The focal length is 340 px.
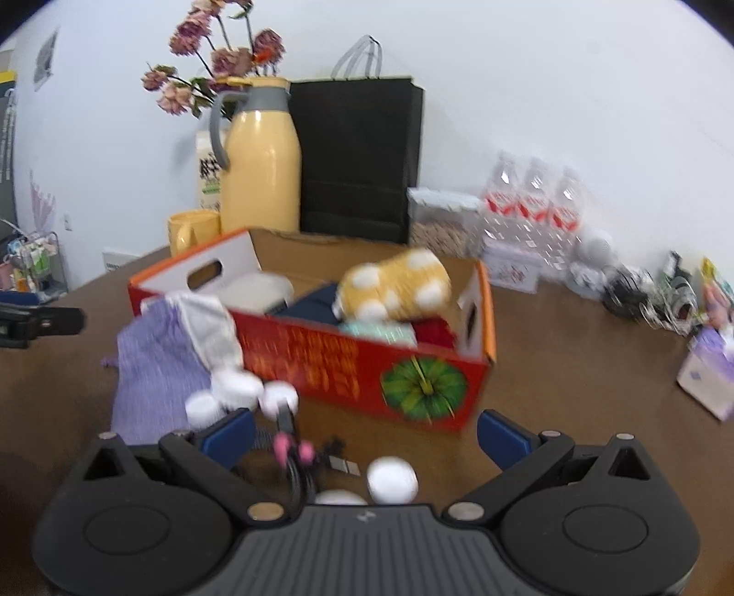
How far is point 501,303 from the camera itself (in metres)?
0.471

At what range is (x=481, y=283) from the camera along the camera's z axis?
1.091 feet

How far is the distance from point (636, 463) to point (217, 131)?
555mm

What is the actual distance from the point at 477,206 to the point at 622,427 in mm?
386

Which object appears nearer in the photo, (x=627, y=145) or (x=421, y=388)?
(x=421, y=388)

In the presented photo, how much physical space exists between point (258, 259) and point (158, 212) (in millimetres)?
690

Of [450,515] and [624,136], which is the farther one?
[624,136]

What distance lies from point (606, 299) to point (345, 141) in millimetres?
562

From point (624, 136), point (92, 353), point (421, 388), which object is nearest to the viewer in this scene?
point (421, 388)

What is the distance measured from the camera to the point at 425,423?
0.800ft

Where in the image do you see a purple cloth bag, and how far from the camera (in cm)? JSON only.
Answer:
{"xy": [156, 367], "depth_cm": 25.8}

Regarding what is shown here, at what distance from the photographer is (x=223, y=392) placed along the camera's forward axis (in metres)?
0.233

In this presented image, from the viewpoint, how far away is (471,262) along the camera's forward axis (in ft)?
1.303

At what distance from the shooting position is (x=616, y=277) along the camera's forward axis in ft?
1.733

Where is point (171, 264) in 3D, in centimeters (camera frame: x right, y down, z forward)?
(-21.3, -7.2, 32.4)

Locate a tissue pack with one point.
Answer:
(706, 372)

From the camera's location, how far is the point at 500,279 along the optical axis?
0.526 meters

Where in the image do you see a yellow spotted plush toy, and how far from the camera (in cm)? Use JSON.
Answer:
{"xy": [394, 284], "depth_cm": 28.8}

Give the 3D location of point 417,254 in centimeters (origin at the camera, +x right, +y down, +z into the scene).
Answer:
(4.4, -6.7, 29.2)

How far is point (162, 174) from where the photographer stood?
81.3 centimetres
